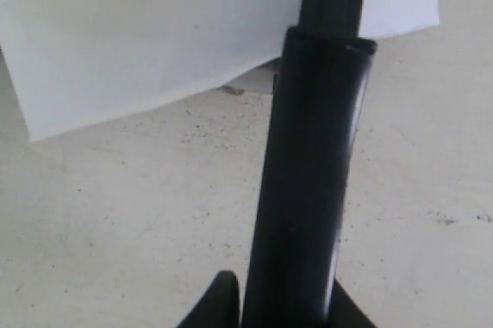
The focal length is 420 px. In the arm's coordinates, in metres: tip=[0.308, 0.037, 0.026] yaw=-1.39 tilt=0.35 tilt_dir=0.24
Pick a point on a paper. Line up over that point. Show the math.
Paper: at (129, 60)
Going straight down, the gripper lands at: (272, 300)
Offset right in the image ≈ -0.043 m
Offset up in the image ≈ 0.067 m
Image right, in the arm's axes = (cos(yaw), sin(yaw)) = (cos(-1.39), sin(-1.39)) = (0.180, -0.984)
Image up, in the arm's axes = (-sin(yaw), cos(yaw)) = (0.984, 0.180)
Move = offset right × image right + offset up × image up = -0.043 × (0.180, -0.984) + 0.067 × (0.984, 0.180) = (0.058, 0.054) m
Target = tip + move = (0.308, 0.037) + (0.058, 0.054) = (0.366, 0.091) m
Distance to move = √(0.058² + 0.054²) = 0.079 m
Lined up to begin with (within 0.02 m)? 0.079 ≥ 0.02, so no
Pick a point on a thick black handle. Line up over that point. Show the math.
Thick black handle: at (310, 173)
Going straight down, the gripper lands at: (272, 300)
Offset right in the image ≈ 0.006 m
Offset up in the image ≈ 0.035 m
Image right, in the arm's axes = (cos(yaw), sin(yaw)) = (cos(-1.39), sin(-1.39)) = (0.180, -0.984)
Image up, in the arm's axes = (-sin(yaw), cos(yaw)) = (0.984, 0.180)
Move = offset right × image right + offset up × image up = 0.006 × (0.180, -0.984) + 0.035 × (0.984, 0.180) = (0.036, 0.000) m
Target = tip + move = (0.308, 0.037) + (0.036, 0.000) = (0.344, 0.037) m
Distance to move = √(0.036² + 0.000²) = 0.036 m
Lined up to begin with (within 0.02 m)? 0.036 ≥ 0.02, so no
